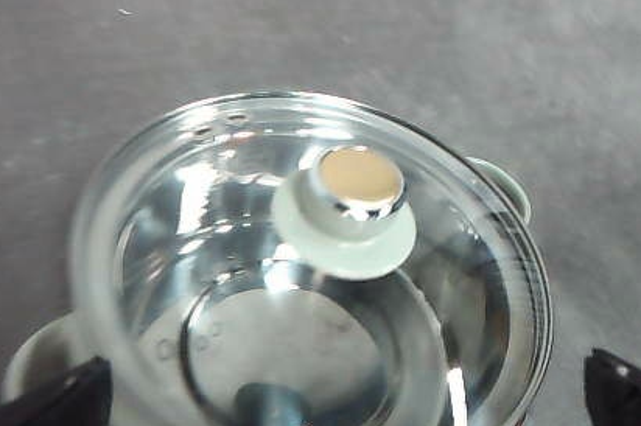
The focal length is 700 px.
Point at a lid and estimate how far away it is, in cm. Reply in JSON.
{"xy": [311, 294], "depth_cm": 49.2}
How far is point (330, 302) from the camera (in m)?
0.490
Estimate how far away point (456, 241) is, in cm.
42.9
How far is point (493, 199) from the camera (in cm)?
41.8
